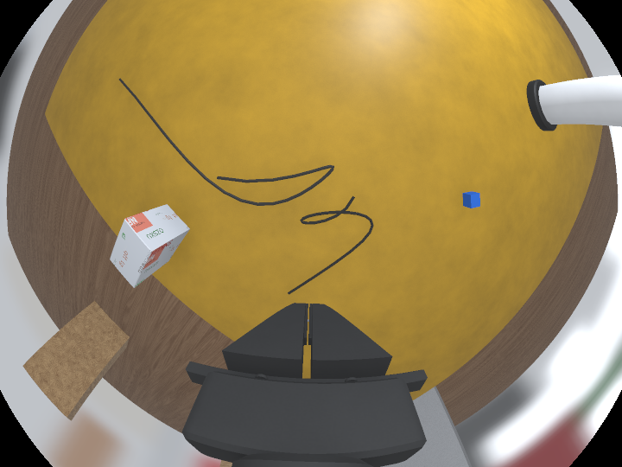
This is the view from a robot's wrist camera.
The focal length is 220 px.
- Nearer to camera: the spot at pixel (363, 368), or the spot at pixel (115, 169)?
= spot at pixel (363, 368)
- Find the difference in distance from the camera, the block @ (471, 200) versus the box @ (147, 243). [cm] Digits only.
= 4.5
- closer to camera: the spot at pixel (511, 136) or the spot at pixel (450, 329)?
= spot at pixel (511, 136)
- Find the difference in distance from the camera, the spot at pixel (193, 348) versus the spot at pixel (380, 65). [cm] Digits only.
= 120.0
